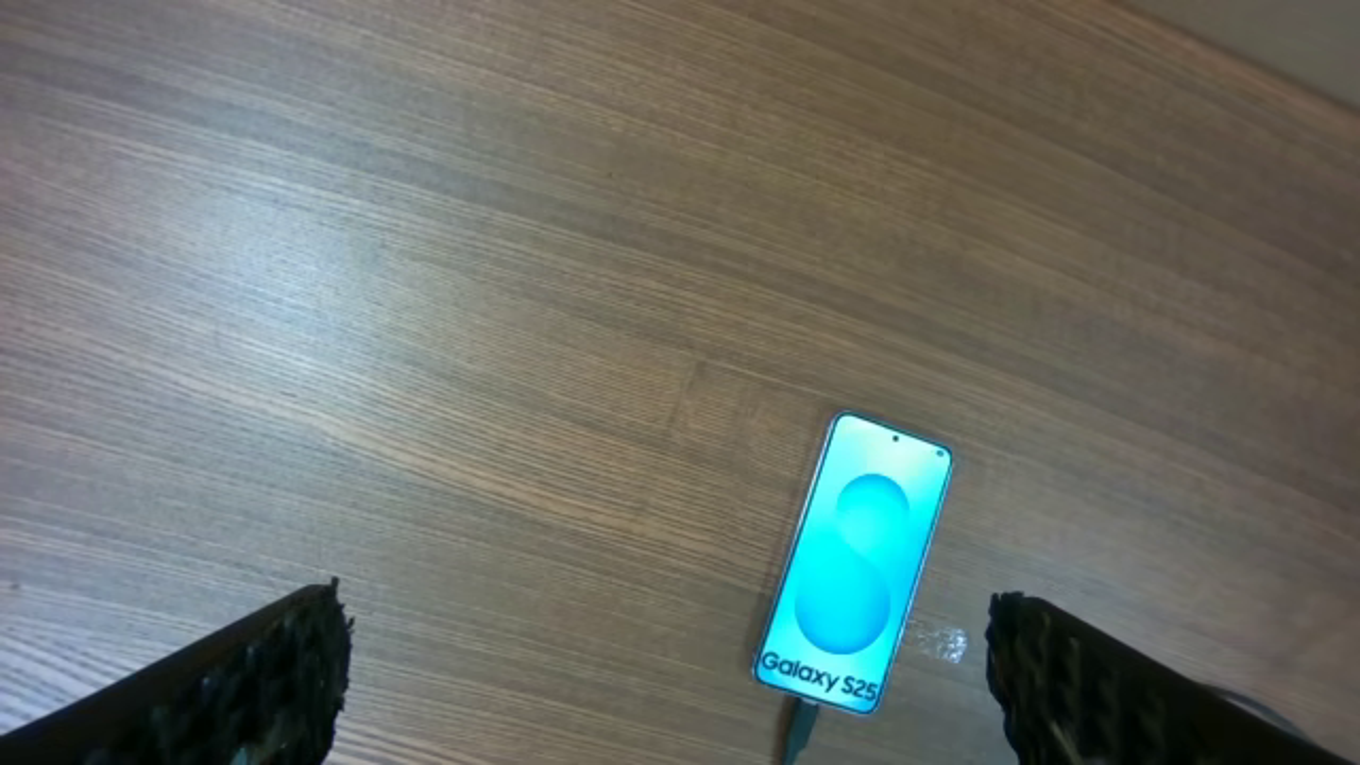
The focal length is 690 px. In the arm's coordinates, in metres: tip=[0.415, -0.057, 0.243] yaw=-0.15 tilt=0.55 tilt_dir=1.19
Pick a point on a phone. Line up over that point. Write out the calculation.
Phone: pixel (880, 479)
Spot straight below the gripper: (608, 487)
Gap right in the image ≈ 0.141 m
Gap up in the image ≈ 0.004 m
Image right, in the arm's axes = (cos(yaw), sin(yaw)) = (cos(-0.15), sin(-0.15)) = (0.989, -0.149)
Image up, in the arm's axes = (-sin(yaw), cos(yaw)) = (0.149, 0.989)
Move = gap right * image right + gap up * image up = 0.141 * (0.989, -0.149) + 0.004 * (0.149, 0.989) = (0.140, -0.017) m
Goal = tip + move = (0.415, -0.057) + (0.140, -0.017) = (0.555, -0.074) m
Length of the move = sqrt(0.140^2 + (-0.017)^2) = 0.141 m
Already lined up (within 0.02 m)? 0.141 >= 0.02, so no
